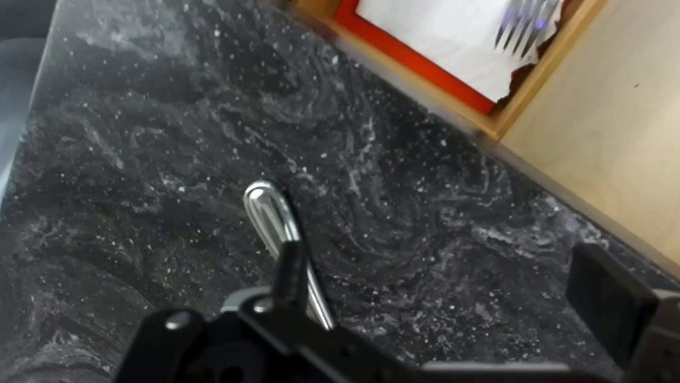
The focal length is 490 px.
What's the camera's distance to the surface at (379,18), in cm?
The surface at (379,18) has a depth from the camera of 33.4 centimetres.
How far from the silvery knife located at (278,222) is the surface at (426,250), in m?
The surface at (426,250) and the silvery knife located at (278,222) are 0.073 metres apart.
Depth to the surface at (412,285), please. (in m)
Along the camera's viewing axis, the surface at (412,285) is 0.235 metres out.
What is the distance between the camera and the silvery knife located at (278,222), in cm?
The camera is separated from the silvery knife located at (278,222) by 23.8 centimetres.
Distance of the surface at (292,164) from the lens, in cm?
The surface at (292,164) is at a depth of 23.3 centimetres.
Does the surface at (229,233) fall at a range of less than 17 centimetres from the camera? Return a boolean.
false
